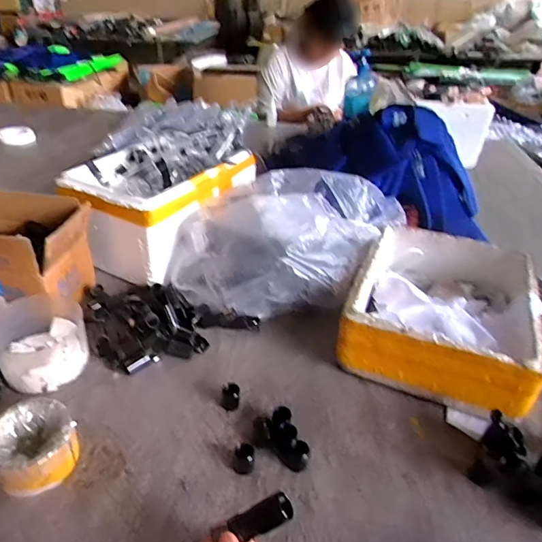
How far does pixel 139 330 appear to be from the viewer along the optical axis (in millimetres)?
634

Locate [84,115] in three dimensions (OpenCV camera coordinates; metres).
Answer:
(-0.706, -0.590, 1.605)

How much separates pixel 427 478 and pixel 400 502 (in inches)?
1.72

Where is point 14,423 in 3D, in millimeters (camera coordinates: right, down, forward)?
(-282, 168, 469)

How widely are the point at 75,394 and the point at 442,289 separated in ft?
1.856

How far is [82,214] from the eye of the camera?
2.117ft

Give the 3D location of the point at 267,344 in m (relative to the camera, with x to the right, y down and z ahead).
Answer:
(-0.007, 0.108, 0.653)

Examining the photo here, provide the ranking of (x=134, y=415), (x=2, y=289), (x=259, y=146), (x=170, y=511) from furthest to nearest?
(x=259, y=146) → (x=2, y=289) → (x=134, y=415) → (x=170, y=511)

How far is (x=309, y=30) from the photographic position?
177.7cm

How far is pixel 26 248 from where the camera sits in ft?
1.831

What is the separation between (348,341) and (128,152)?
55.0 centimetres

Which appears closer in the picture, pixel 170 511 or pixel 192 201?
pixel 170 511

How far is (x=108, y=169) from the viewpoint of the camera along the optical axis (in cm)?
82.2

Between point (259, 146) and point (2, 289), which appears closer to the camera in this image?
point (2, 289)

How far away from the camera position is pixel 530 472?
46.4cm

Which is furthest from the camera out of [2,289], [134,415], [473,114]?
[473,114]

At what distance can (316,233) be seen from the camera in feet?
2.146

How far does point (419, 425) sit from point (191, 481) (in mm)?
281

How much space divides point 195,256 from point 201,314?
0.303ft

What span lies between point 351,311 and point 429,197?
0.397 m

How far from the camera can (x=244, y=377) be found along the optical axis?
1.967 feet

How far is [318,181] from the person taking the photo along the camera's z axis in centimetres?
74.6

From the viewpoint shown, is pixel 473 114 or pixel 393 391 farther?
pixel 473 114
